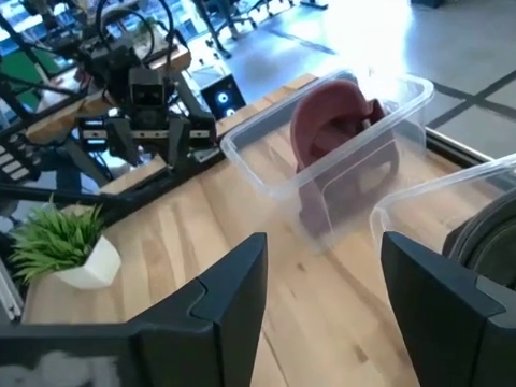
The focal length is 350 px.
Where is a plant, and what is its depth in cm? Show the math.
Pixel: (57, 237)
Edge pixels: (46, 207), (66, 269)
Span in the image = sqrt((66 - 46)^2 + (269 - 207)^2) = 65 px
Physical span: about 9.7 cm
Depth = focal length * physical span / span in the image = 350 * 9.7 / 65 = 52.2 cm
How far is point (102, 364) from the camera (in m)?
0.04
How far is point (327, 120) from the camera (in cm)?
45.1
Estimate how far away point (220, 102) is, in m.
2.43
